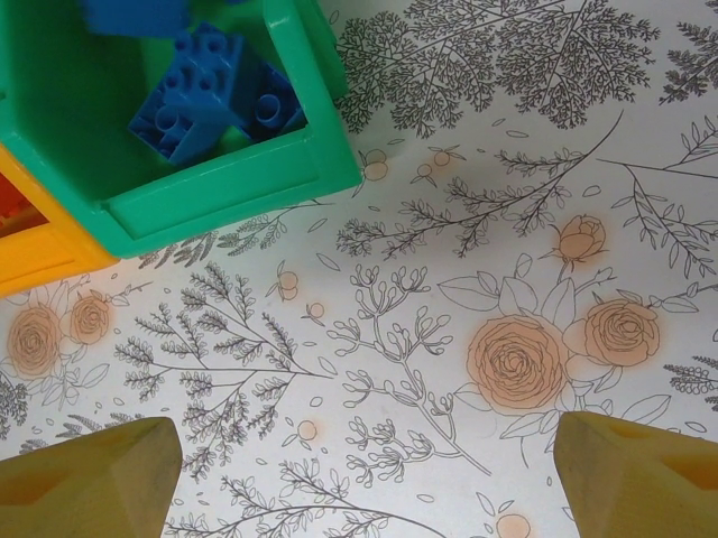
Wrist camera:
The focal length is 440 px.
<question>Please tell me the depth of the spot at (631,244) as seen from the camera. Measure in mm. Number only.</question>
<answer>171</answer>
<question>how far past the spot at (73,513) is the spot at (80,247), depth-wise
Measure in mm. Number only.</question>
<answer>132</answer>
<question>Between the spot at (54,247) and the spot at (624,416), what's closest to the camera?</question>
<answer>spot at (624,416)</answer>
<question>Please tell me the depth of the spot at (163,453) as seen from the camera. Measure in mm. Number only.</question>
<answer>87</answer>
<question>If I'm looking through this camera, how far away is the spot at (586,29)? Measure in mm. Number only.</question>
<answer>184</answer>
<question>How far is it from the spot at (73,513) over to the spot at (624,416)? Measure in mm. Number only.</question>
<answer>177</answer>
